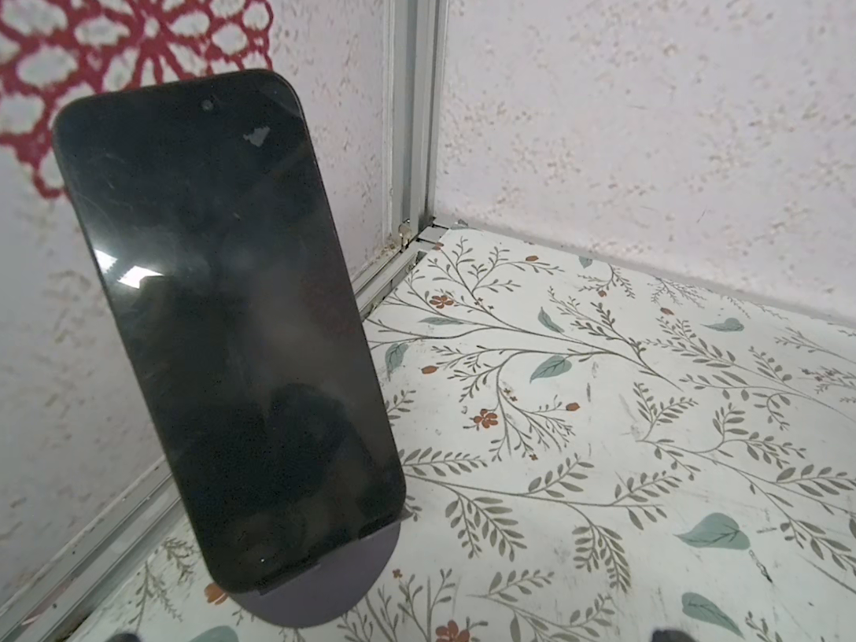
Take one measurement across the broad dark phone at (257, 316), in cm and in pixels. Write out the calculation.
True size: about 6.9 cm
Opposite edges: (129, 358), (350, 286)
Apparent size = sqrt((350 - 129)^2 + (358 - 286)^2) = 232 px
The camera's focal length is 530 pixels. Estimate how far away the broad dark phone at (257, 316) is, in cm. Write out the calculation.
Depth = focal length * true size / apparent size = 530 * 6.9 / 232 = 15.8 cm
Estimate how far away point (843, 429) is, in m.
0.287
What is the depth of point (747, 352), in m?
0.334
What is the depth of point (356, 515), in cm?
18.5
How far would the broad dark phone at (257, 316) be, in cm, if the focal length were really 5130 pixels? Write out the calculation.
Depth = focal length * true size / apparent size = 5130 * 6.9 / 232 = 152.6 cm
